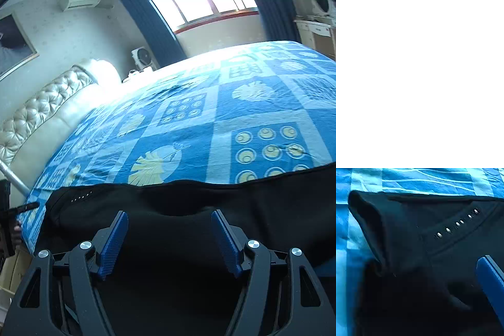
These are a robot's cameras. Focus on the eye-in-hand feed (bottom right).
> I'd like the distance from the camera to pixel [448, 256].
Approximately 20.2 cm
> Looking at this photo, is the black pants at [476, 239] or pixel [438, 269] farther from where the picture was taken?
The black pants at [476, 239]
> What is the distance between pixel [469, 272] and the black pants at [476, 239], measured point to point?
Approximately 4.7 cm
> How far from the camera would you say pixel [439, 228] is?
Approximately 21.4 cm
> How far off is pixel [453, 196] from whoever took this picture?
Approximately 24.7 cm
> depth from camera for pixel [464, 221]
Approximately 23.4 cm
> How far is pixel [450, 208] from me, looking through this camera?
Approximately 23.6 cm
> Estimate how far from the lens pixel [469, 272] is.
Approximately 20.1 cm
